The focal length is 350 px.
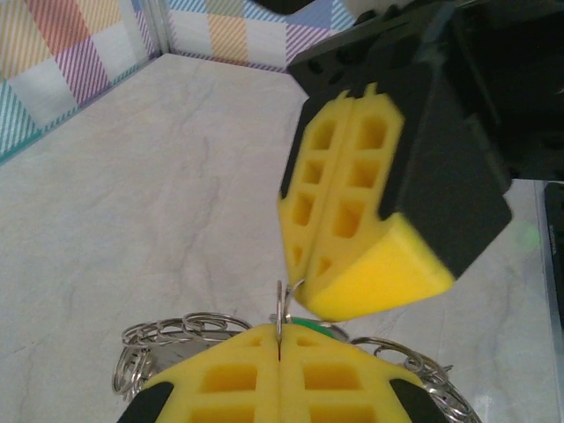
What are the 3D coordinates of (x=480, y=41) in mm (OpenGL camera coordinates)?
(55, 46, -92)

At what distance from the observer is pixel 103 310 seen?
341mm

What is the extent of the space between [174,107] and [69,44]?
0.690 ft

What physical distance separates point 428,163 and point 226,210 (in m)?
0.364

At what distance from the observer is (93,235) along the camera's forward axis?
1.334 ft

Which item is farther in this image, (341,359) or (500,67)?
(500,67)

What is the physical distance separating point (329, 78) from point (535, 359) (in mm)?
323

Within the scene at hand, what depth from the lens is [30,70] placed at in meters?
0.541

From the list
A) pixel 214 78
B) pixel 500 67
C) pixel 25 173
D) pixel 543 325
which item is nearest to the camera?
pixel 500 67

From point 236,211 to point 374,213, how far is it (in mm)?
352

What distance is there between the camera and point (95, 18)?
622 mm

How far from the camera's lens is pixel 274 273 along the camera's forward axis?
36.6cm

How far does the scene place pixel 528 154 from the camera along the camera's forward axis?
103mm

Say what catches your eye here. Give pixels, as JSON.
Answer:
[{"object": "silvery keyring", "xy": [284, 304]}]

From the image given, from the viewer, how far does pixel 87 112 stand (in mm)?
593

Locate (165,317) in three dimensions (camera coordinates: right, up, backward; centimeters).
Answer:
(-10.9, -10.2, -33.5)

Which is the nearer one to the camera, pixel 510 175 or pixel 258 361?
pixel 258 361

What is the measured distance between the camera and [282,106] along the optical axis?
59.1 cm
